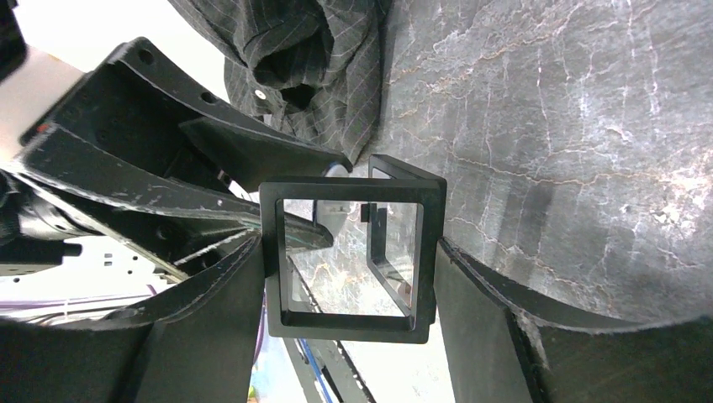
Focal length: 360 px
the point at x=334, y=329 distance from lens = 15 cm
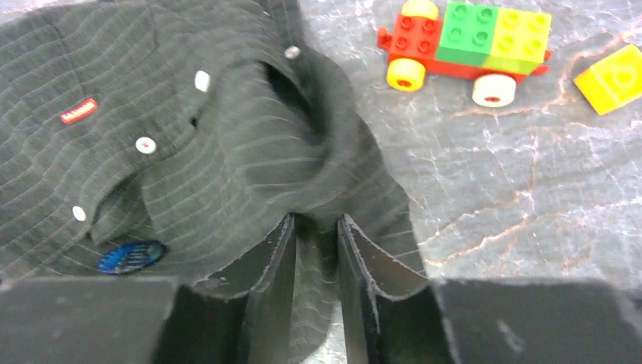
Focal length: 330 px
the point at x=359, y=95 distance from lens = 26 cm
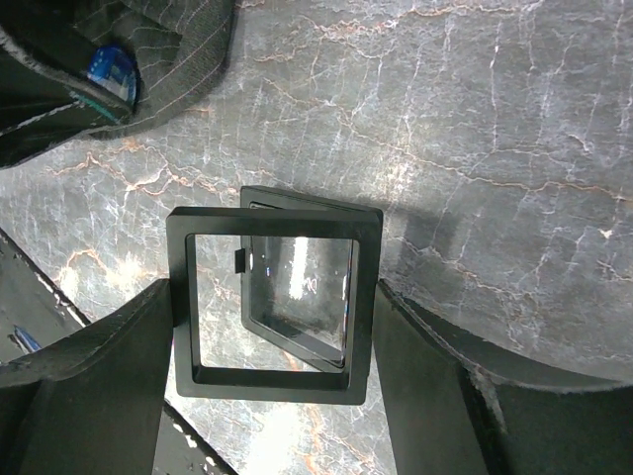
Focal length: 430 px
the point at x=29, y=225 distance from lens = 33 cm
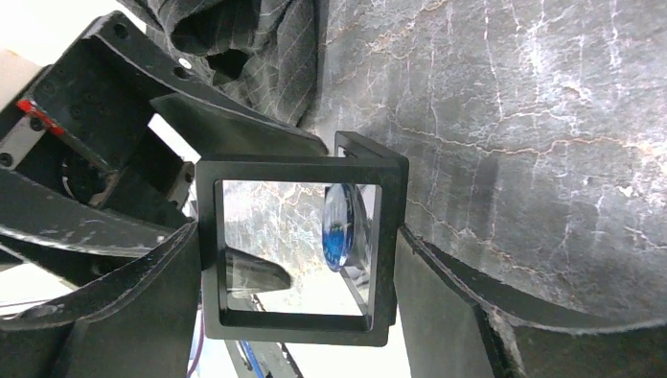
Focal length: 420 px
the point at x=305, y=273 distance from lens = 28 cm
